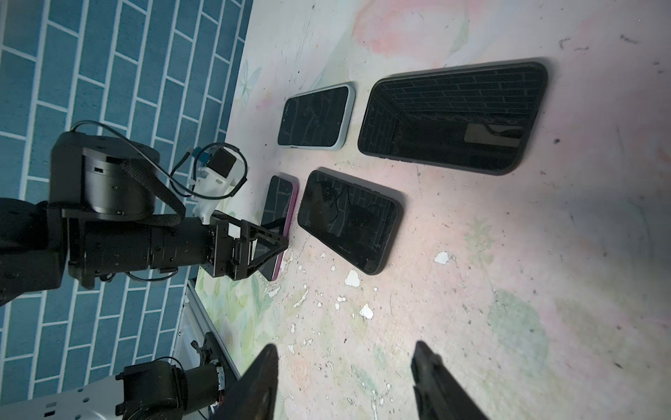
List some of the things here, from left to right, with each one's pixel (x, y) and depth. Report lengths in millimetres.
1. black smartphone: [320, 119]; 311 mm
2. black smartphone: [360, 223]; 249 mm
3. black smartphone: [481, 119]; 180 mm

